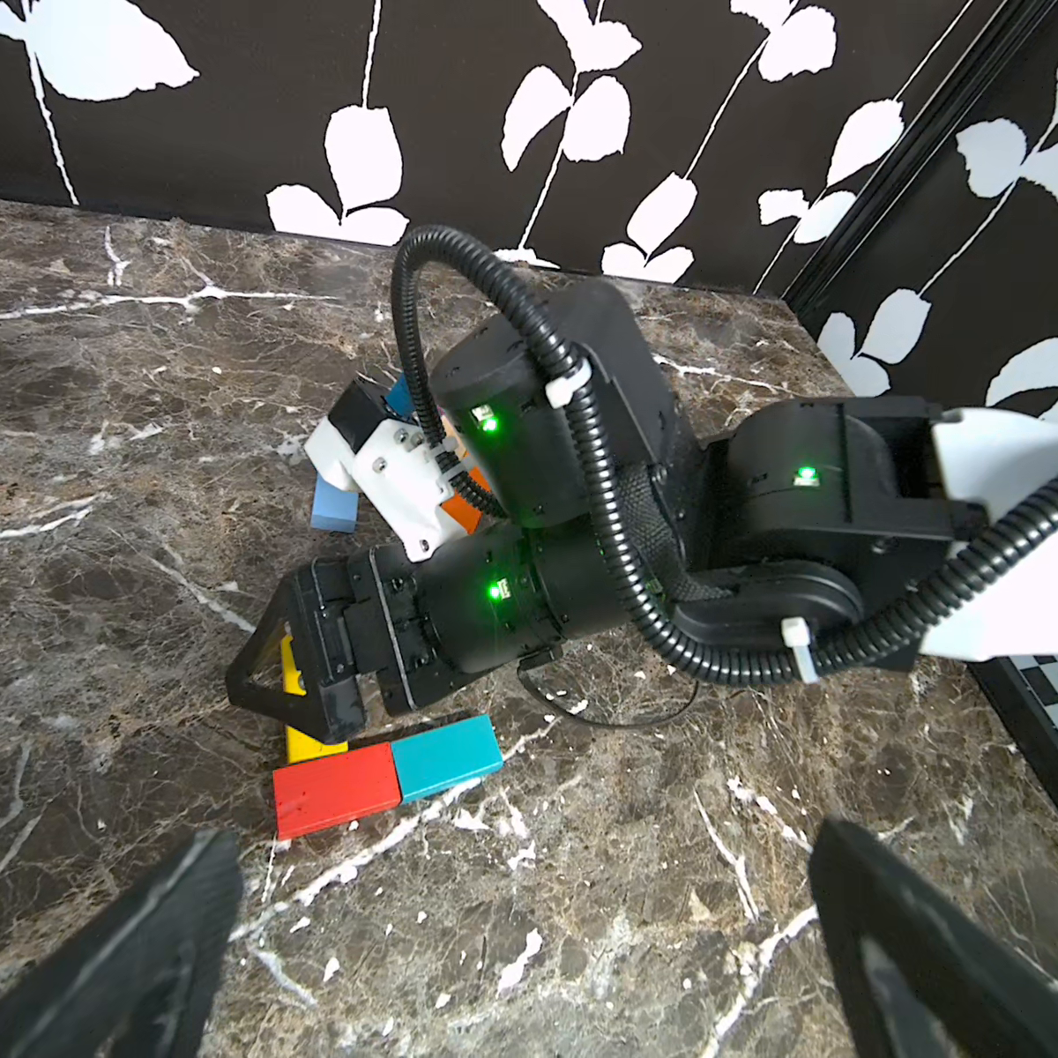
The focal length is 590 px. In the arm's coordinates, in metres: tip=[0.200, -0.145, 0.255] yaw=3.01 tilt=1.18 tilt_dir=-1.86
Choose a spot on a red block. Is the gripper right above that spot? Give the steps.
Red block: at (328, 791)
Spot straight below the gripper: (338, 967)
Offset right in the picture ≈ -0.019 m
Offset up in the picture ≈ 0.067 m
Picture right, in the arm's axes = (cos(yaw), sin(yaw)) = (cos(3.01), sin(3.01)) = (-0.991, 0.131)
Picture up, in the arm's axes = (-sin(yaw), cos(yaw)) = (-0.131, -0.991)
Move = offset right × picture right + offset up × picture up = -0.019 × (-0.991, 0.131) + 0.067 × (-0.131, -0.991) = (0.010, -0.069) m
Goal = tip + move = (0.200, -0.145) + (0.010, -0.069) = (0.210, -0.214) m
Length of the move = √(0.010² + (-0.069)²) = 0.070 m
Lined up (within 0.02 m)? 0.070 ≥ 0.02, so no
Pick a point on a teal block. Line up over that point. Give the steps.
Teal block: at (451, 755)
Spot straight below the gripper: (338, 967)
Offset right in the picture ≈ 0.044 m
Offset up in the picture ≈ 0.090 m
Picture right, in the arm's axes = (cos(yaw), sin(yaw)) = (cos(3.01), sin(3.01)) = (-0.991, 0.131)
Picture up, in the arm's axes = (-sin(yaw), cos(yaw)) = (-0.131, -0.991)
Move = offset right × picture right + offset up × picture up = 0.044 × (-0.991, 0.131) + 0.090 × (-0.131, -0.991) = (-0.055, -0.083) m
Goal = tip + move = (0.200, -0.145) + (-0.055, -0.083) = (0.145, -0.228) m
Length of the move = √((-0.055)² + (-0.083)²) = 0.100 m
Lined up to begin with (within 0.02 m)? 0.100 ≥ 0.02, so no
